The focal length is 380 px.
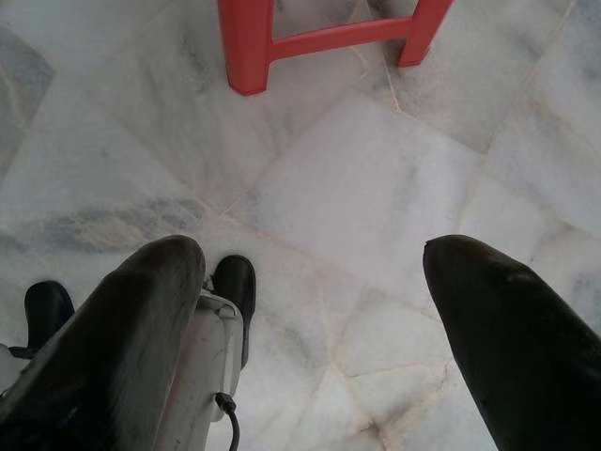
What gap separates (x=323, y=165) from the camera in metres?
0.647

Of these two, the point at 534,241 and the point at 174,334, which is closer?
the point at 174,334

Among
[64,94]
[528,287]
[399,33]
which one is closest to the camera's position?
[528,287]

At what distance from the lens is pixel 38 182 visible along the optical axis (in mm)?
629

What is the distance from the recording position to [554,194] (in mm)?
674

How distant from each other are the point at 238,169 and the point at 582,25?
2.195 feet

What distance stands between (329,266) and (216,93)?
351 millimetres

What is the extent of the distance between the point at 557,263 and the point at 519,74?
0.346 m

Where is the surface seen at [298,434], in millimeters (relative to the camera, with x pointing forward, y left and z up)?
(652, 3, -365)

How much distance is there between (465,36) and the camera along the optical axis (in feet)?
2.174

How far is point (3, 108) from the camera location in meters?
0.626

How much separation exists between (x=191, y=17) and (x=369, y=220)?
0.461 meters

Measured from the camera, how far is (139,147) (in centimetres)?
63.4

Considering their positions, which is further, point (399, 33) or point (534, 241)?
point (534, 241)

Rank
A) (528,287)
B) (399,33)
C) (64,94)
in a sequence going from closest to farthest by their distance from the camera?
(528,287)
(399,33)
(64,94)

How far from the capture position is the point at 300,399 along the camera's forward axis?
2.136ft

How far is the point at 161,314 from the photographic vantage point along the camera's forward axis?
7.6 cm

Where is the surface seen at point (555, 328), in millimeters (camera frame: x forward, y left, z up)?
(60, -41, -17)

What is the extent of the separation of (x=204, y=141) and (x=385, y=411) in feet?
1.841

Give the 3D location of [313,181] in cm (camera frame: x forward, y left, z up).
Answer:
(64.6, -2.3, 7.2)

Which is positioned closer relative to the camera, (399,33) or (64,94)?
(399,33)

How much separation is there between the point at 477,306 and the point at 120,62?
2.336 ft

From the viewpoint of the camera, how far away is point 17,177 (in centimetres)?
62.7
